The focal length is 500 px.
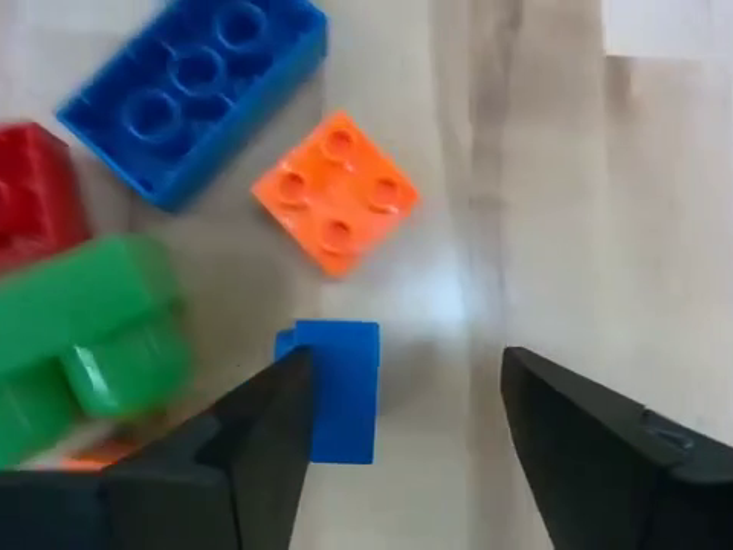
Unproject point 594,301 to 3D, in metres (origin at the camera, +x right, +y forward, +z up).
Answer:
(0.068, 0.147, -0.008)

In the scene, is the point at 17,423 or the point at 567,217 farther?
the point at 567,217

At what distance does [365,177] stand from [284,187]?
0.79 inches

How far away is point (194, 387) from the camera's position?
0.444 feet

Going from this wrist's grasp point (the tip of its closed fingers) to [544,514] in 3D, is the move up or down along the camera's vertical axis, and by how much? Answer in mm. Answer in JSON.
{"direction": "down", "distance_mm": 22}

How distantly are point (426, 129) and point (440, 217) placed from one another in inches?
1.05

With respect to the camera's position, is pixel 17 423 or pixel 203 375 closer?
pixel 17 423

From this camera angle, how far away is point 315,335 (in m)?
0.112

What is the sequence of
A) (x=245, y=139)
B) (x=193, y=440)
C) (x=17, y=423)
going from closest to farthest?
(x=193, y=440)
(x=17, y=423)
(x=245, y=139)

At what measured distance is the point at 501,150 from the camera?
14.8 cm

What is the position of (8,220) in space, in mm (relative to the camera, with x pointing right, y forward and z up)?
(-82, 113, 12)

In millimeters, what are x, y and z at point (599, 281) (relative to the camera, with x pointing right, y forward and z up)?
(70, 148, -2)

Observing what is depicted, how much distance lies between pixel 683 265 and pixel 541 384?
0.313ft

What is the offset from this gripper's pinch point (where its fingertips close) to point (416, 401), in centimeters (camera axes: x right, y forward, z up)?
(0.4, 3.1, -1.6)

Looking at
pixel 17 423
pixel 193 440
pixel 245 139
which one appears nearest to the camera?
pixel 193 440

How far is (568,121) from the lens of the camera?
0.150m

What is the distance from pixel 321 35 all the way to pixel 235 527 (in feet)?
0.378

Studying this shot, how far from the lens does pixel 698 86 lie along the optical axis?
0.508 feet

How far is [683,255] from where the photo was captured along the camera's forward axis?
151mm

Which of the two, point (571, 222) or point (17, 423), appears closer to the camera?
point (17, 423)

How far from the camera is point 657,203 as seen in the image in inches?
5.94

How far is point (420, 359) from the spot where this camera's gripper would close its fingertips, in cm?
3.3

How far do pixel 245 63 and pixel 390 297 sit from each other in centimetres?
7.2

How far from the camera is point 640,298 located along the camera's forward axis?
14.9 cm

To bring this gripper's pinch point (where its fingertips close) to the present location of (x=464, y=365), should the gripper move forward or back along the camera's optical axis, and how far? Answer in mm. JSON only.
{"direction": "forward", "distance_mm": 33}

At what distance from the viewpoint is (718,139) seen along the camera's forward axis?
0.506 feet
